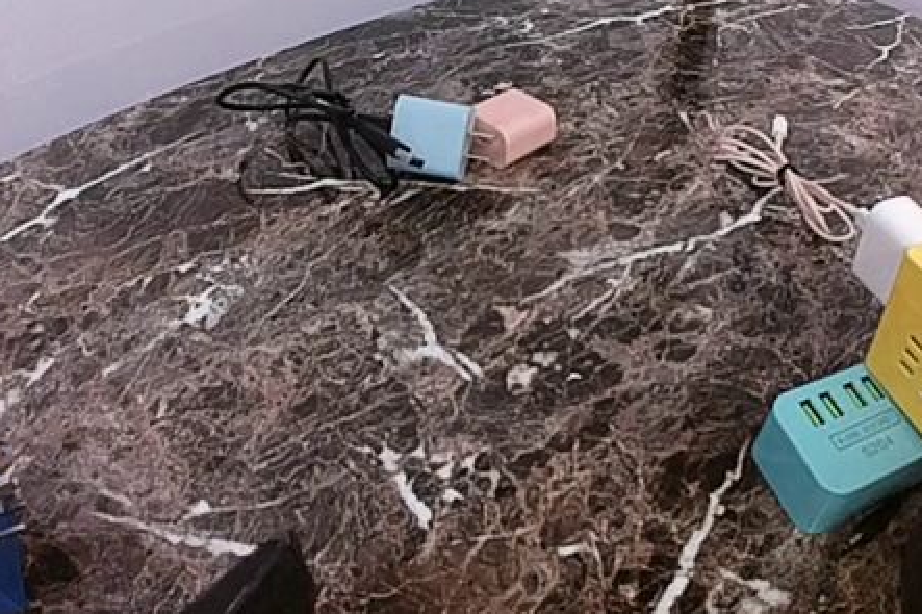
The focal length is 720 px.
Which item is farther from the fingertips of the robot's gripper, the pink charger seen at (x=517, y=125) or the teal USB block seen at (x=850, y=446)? The pink charger
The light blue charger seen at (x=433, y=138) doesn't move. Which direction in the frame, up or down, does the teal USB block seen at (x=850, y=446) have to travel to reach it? Up
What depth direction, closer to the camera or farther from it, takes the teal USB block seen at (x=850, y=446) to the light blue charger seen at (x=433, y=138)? Farther
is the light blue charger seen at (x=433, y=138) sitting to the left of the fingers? Yes
